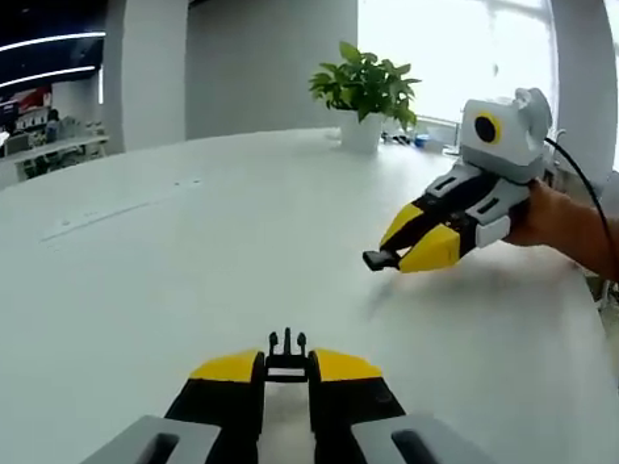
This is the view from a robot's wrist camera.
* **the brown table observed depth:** Not in view
